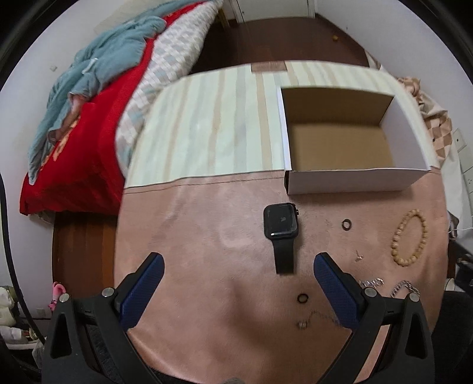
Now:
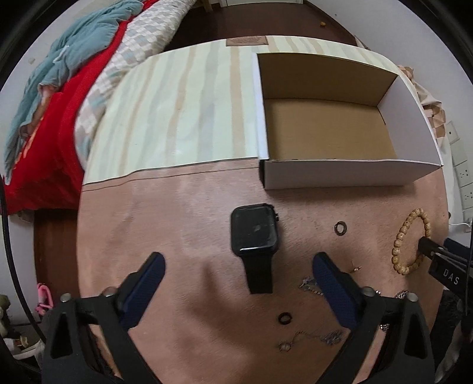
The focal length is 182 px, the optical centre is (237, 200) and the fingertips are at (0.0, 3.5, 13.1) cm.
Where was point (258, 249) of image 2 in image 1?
[284, 234]
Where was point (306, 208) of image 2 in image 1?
[319, 209]
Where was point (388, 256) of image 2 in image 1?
[388, 249]
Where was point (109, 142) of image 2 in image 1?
[152, 153]
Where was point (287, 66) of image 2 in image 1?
[306, 97]
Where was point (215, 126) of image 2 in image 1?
[247, 144]
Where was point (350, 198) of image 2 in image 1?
[354, 200]
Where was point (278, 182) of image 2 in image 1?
[298, 188]
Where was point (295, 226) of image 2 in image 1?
[310, 222]
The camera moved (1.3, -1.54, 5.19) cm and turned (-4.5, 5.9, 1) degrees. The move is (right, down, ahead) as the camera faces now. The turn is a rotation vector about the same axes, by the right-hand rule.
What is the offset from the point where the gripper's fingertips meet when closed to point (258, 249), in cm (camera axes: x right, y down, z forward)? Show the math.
Same point in image 1: (284, 234)
Lens distortion: small
Without the rotation = (284, 234) rotated by (4.5, -5.9, -1) degrees = (264, 218)
Shift in y = 218 - 249 = -31 px
Pixels from centre = 218 - 200 = 18 px
Depth = (focal length * move down - pixels from centre * move ahead) / shift = (182 * (-1.54) - 18 * 5.19) / (-31) = (-280.28 - 93.42) / (-31) = -373.7 / (-31) = 12.1 cm
Right of the camera: about 1.4 cm
Down from the camera: about 3.4 cm
Offset = (right, down, depth) - fingertips = (1.4, 3.4, 12.1) - (0.0, 3.5, 13.1) = (1.4, -0.1, -1.0) cm
Between the fingers? yes
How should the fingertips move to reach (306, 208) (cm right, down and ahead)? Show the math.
Same point in image 1: (319, 209)
Lens distortion: small
Without the rotation = (319, 209) rotated by (4.5, -5.9, -1) degrees = (297, 193)
Shift in y = 193 - 208 = -15 px
Pixels from centre = 193 - 200 = -7 px
Depth = (focal length * move down - pixels from centre * move ahead) / shift = (182 * (-1.54) - (-7) * 5.19) / (-15) = (-280.28 - (-36.33)) / (-15) = -243.95 / (-15) = 16.3 cm
Right of the camera: about 6.5 cm
Down from the camera: about 0.8 cm
Offset = (right, down, depth) - fingertips = (6.5, 0.8, 16.3) - (0.0, 3.5, 13.1) = (6.5, -2.7, 3.2) cm
Between the fingers? no
